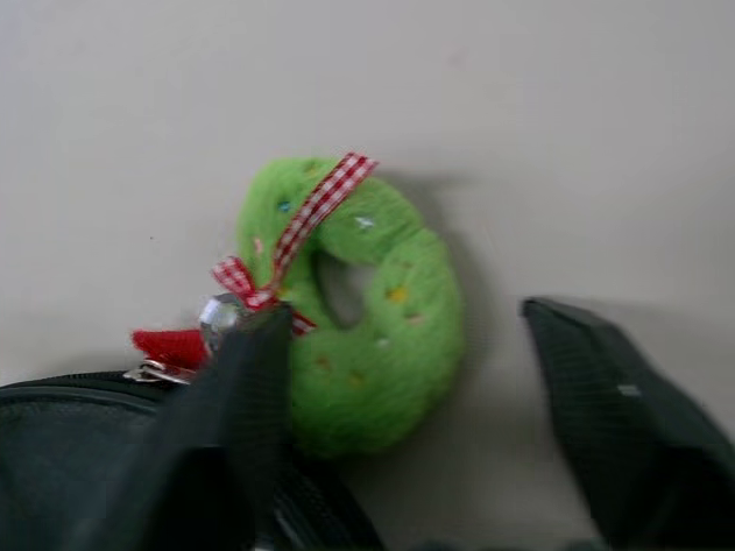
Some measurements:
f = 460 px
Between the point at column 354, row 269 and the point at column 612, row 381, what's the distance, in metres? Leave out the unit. 0.061
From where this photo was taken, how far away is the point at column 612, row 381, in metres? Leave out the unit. 0.071
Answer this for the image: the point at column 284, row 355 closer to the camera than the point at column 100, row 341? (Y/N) Y
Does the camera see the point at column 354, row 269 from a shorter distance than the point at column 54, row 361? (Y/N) Y
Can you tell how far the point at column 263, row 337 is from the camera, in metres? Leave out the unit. 0.081
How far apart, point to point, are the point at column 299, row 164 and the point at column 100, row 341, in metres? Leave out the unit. 0.091
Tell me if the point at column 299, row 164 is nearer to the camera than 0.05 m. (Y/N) N
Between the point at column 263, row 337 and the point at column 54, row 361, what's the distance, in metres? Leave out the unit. 0.107
